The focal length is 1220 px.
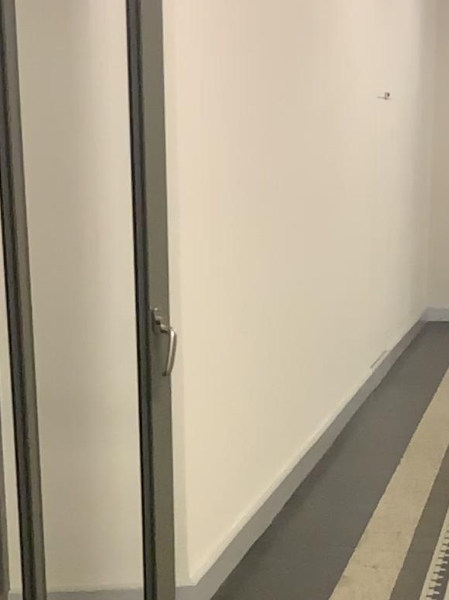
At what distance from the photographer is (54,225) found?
368cm

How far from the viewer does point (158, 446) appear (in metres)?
3.31

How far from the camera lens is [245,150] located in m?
4.45

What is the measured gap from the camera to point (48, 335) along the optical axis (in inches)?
147

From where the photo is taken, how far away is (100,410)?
372 cm

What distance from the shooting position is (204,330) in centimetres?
410
